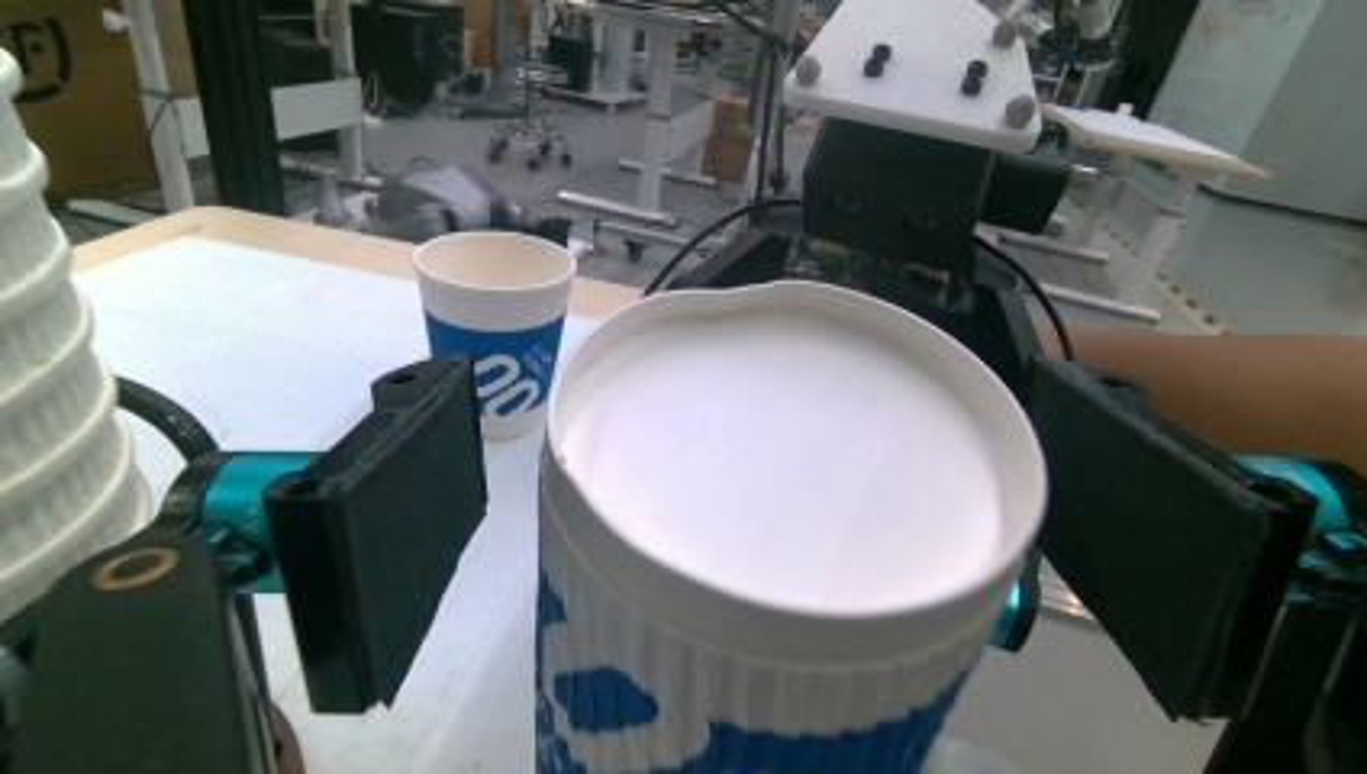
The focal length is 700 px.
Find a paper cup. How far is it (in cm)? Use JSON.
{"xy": [494, 301], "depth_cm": 32.4}
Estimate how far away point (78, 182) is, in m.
2.06
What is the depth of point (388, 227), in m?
1.88
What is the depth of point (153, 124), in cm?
183.9
